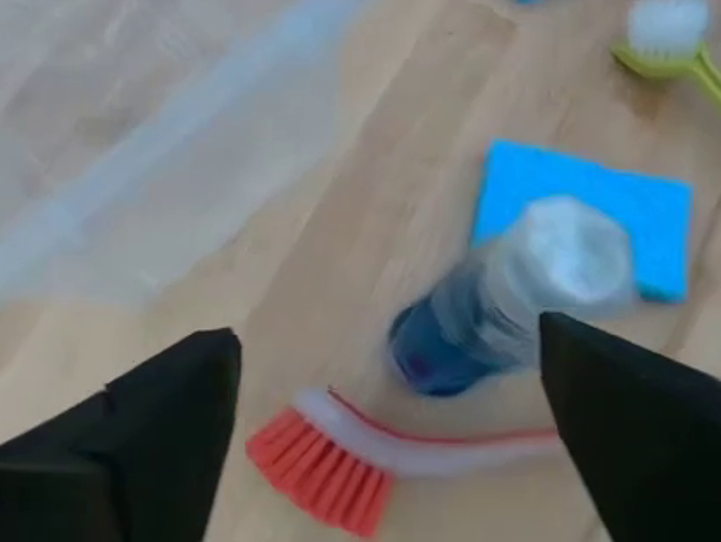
Question: Rotate this picture by 180°. Which side is the red brush located at (319, 465) on relative to the blue sponge located at (652, 228), left or right?
Answer: right

Question: To pass between the blue sponge located at (652, 228) and the red brush located at (319, 465) without going around either, which side of the blue sponge located at (652, 228) should the fingers skim past, left or right?
Answer: left

